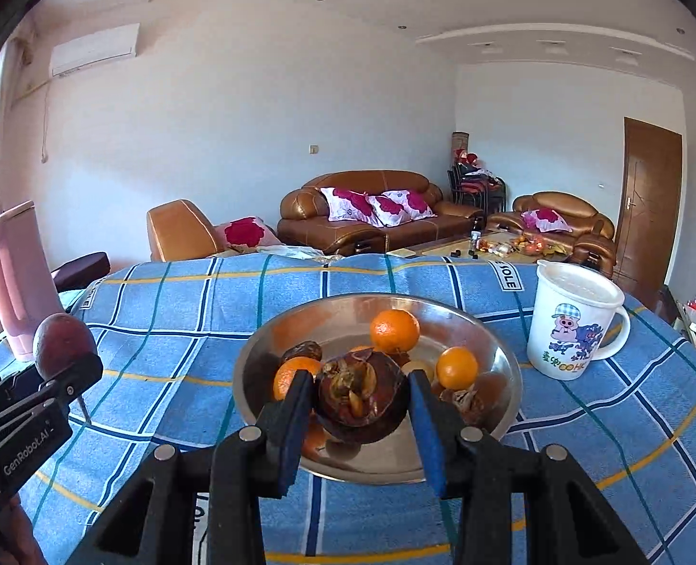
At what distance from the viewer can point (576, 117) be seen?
250.1 cm

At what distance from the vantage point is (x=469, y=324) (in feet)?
0.904

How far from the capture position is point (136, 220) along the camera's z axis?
74.58 inches

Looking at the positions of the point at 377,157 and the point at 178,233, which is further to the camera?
the point at 377,157

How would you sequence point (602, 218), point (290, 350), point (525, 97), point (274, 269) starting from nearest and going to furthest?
point (290, 350), point (274, 269), point (602, 218), point (525, 97)

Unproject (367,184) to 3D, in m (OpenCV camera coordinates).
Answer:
(0.196, -1.007, 2.905)

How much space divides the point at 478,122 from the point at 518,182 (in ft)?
3.659

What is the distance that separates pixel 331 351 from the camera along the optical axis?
0.291 meters

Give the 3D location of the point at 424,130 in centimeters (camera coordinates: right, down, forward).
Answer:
(101.7, -209.3, 353.1)

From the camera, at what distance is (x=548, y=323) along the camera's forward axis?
0.227 m

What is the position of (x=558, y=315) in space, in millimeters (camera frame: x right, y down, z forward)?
(189, 27, 213)

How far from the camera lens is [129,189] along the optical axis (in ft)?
5.841

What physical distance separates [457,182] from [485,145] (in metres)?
0.827

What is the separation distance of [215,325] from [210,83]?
2.587 m

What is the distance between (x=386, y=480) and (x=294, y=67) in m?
3.155

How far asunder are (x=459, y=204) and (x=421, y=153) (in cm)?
88.8

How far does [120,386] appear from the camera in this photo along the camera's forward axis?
0.749 ft

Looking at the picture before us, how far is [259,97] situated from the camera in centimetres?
220.8

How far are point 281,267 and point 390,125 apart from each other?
3.451 meters

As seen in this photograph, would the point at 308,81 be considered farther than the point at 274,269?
Yes

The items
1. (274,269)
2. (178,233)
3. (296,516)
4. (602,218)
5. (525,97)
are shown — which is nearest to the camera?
(296,516)

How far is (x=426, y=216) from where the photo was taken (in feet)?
9.466

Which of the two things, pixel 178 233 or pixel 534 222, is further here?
pixel 534 222
